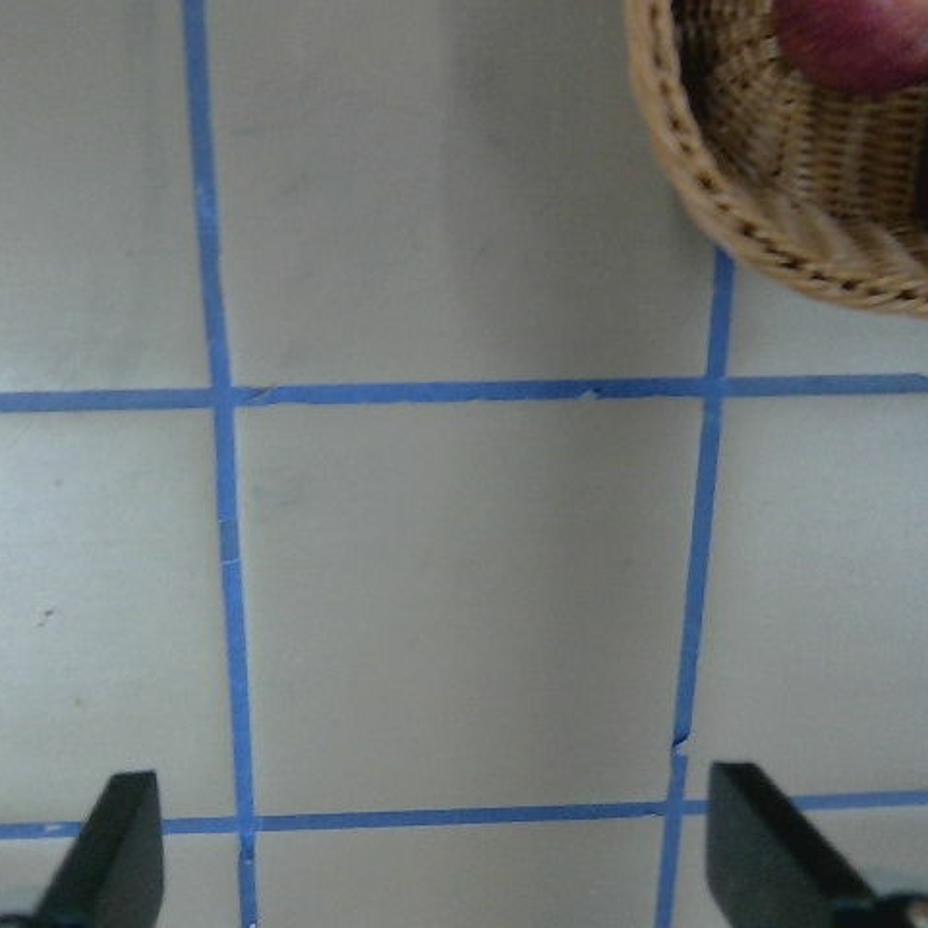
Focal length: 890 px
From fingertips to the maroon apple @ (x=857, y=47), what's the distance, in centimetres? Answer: The fingertips are 36.6 cm from the maroon apple @ (x=857, y=47).
